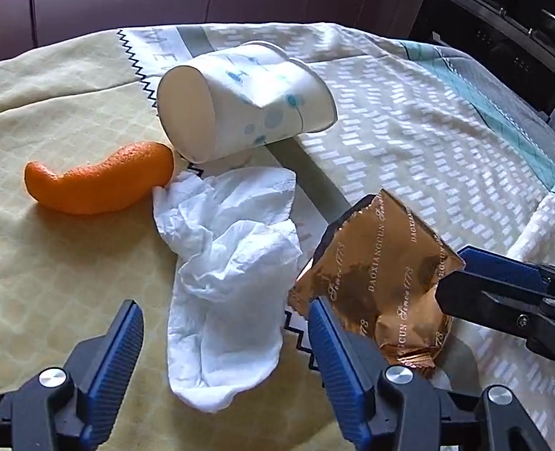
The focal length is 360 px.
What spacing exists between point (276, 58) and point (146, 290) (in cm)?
15.3

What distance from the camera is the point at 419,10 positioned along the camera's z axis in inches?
47.76

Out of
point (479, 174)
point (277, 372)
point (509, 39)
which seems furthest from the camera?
point (509, 39)

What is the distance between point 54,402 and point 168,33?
0.291 meters

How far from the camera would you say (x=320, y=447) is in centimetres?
11.8

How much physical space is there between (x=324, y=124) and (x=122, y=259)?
13.3 centimetres

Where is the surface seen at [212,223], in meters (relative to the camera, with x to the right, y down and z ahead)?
(-0.026, -0.001, 0.143)

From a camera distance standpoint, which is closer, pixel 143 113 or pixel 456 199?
pixel 143 113

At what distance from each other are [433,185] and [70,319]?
239 millimetres

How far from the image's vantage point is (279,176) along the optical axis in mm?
168

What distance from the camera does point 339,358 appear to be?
3.62 inches

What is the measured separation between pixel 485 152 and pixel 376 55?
0.162m

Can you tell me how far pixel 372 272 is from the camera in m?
0.151

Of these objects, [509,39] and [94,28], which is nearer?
[94,28]

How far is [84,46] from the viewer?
231 millimetres

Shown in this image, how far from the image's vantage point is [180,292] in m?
0.131

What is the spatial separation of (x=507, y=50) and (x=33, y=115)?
1.523m

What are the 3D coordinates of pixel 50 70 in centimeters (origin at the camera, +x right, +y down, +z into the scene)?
(-15.9, -11.2, 20.7)

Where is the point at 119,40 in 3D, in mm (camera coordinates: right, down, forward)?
(-121, -148, 243)

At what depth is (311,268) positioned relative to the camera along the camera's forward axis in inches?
5.68

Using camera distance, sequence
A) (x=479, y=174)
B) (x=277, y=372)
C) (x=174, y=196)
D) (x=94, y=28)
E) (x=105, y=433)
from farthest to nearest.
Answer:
(x=94, y=28) → (x=479, y=174) → (x=174, y=196) → (x=277, y=372) → (x=105, y=433)

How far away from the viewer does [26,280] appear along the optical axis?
124 mm

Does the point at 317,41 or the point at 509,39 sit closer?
the point at 317,41
